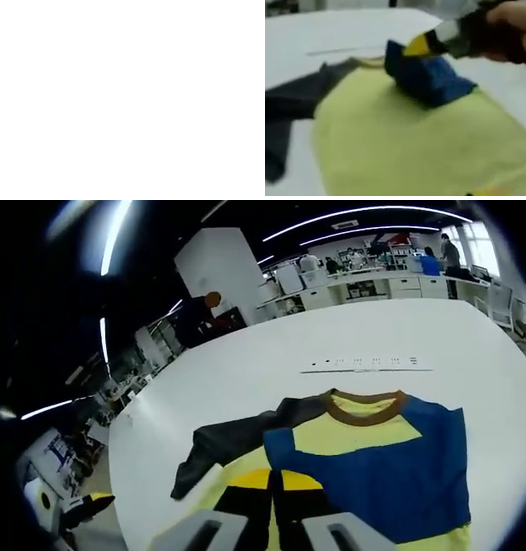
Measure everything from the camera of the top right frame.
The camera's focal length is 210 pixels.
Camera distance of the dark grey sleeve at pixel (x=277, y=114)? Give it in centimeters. 27.2
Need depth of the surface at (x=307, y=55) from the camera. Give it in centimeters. 49.2
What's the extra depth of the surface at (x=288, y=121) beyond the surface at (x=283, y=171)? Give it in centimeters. 6.4
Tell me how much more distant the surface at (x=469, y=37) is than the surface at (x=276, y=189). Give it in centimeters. 5.4
